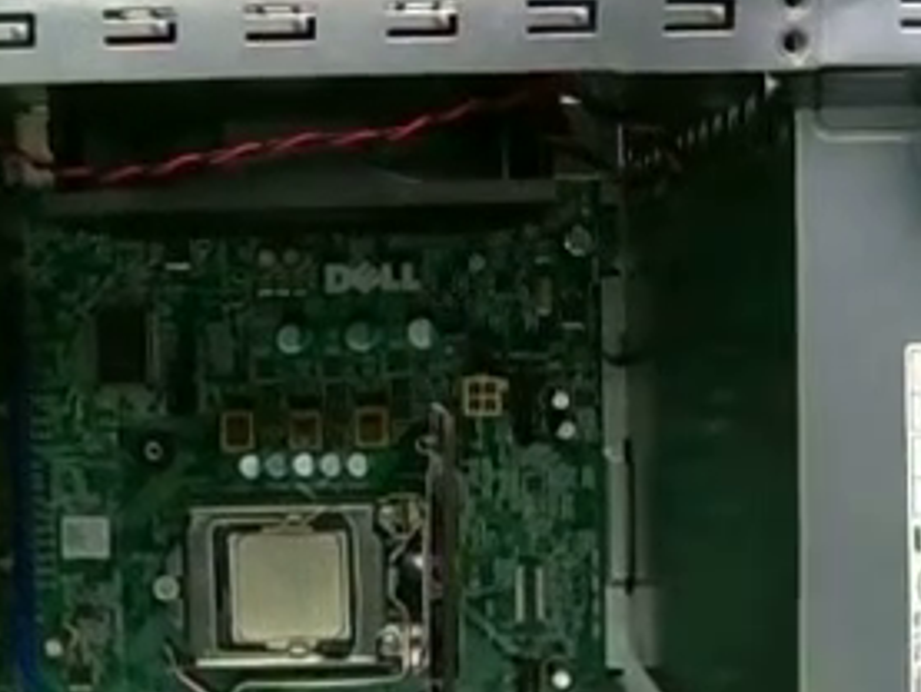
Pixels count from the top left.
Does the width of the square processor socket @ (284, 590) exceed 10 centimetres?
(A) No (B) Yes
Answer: A
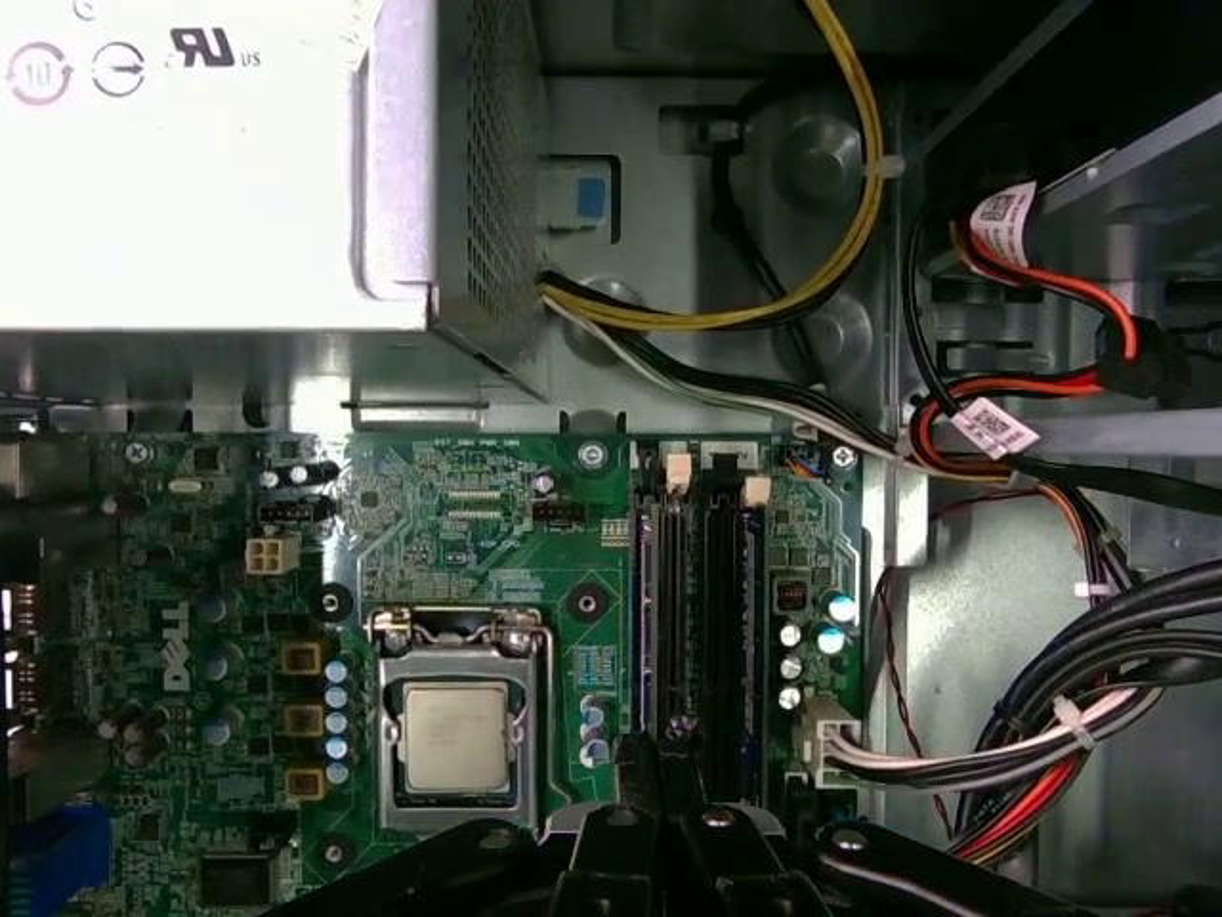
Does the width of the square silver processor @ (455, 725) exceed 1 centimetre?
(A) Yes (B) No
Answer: A
